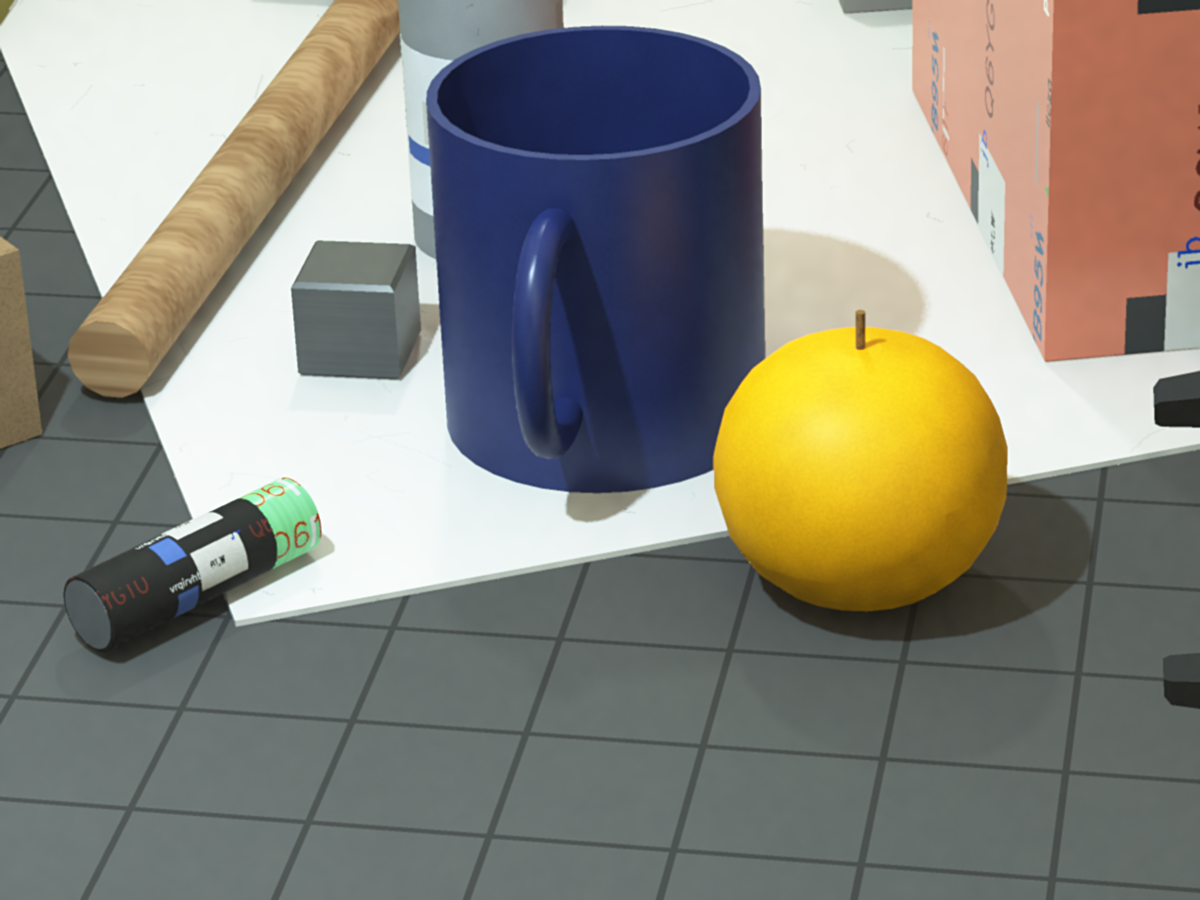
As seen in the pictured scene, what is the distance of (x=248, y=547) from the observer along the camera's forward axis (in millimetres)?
956

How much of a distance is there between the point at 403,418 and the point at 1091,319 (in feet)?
0.66

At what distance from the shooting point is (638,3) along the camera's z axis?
1.31 m

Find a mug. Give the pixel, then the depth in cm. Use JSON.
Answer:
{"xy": [596, 252], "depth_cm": 96.8}

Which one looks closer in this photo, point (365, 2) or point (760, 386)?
point (760, 386)

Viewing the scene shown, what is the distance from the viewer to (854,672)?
3.027ft

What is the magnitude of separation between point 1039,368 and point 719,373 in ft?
0.36

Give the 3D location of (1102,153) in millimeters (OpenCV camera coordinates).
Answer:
(141, -83, 1030)

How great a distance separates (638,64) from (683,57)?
0.01 m

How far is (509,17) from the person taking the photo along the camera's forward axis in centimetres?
109.0

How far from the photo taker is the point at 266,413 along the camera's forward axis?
1.05 metres

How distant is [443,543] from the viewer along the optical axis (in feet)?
3.22

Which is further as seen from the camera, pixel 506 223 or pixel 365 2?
pixel 365 2

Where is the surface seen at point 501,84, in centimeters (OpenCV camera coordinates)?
(-2.8, -10.3, 103.0)

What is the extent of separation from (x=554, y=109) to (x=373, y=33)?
21.9 cm

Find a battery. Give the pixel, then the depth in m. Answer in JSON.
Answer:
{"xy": [192, 564], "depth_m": 0.945}

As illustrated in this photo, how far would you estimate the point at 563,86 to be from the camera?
103.9cm

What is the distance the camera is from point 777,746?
895mm

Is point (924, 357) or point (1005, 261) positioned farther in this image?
point (1005, 261)
